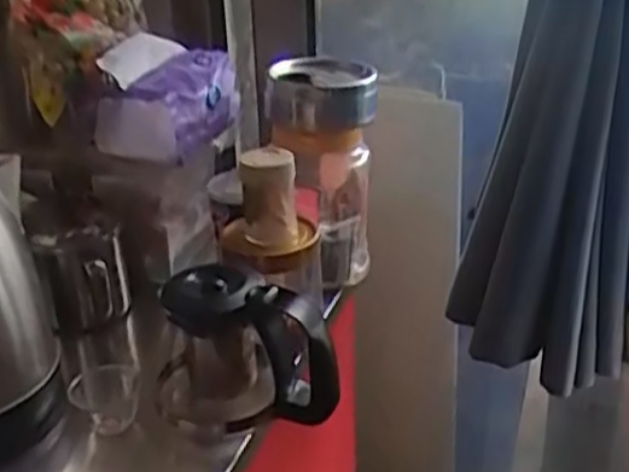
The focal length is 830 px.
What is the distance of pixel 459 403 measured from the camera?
1215 mm

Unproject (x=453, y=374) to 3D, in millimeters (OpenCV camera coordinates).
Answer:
(200, 200, 1187)

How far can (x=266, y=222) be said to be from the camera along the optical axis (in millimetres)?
683

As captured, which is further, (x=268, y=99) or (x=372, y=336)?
(x=372, y=336)

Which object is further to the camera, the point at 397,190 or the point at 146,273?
the point at 397,190

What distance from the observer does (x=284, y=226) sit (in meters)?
0.675

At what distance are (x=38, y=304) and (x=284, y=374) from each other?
0.194 m

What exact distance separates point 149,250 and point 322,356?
0.285 meters

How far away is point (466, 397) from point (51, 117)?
0.731 metres

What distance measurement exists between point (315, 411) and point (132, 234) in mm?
292

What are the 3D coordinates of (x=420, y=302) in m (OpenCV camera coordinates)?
(0.148, 0.093, 1.148)

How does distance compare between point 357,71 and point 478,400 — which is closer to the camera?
point 357,71

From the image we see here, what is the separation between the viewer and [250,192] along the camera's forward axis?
66.7 cm

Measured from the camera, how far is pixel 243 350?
621 millimetres

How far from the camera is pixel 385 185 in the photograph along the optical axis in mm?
1064

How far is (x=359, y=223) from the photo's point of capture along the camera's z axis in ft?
2.547

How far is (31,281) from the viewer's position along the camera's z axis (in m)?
0.626

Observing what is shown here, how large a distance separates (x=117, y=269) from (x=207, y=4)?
0.895 ft

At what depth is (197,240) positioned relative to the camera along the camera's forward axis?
85.6cm

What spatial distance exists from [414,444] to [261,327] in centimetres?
82.1

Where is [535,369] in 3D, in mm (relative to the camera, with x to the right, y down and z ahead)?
(275, 167, 1022)

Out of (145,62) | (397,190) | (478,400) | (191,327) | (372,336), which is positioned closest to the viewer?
(191,327)

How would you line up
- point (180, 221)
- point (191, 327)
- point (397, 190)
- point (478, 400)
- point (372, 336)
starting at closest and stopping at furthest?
point (191, 327), point (180, 221), point (397, 190), point (478, 400), point (372, 336)
